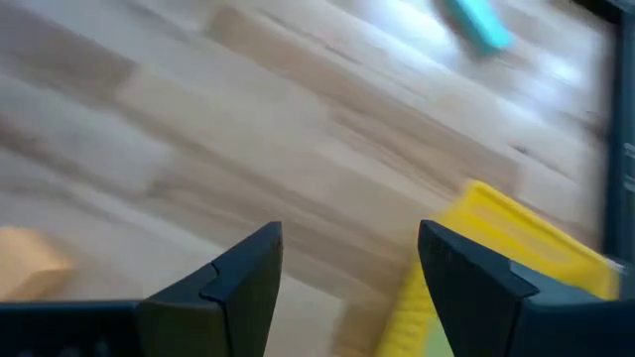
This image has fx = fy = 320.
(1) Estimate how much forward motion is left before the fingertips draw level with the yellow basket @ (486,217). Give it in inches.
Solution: approximately 4 inches
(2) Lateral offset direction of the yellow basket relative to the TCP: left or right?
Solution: right
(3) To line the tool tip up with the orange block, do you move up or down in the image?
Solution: down
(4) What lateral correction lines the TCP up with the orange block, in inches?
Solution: left by 6 inches
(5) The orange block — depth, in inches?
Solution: approximately 6 inches
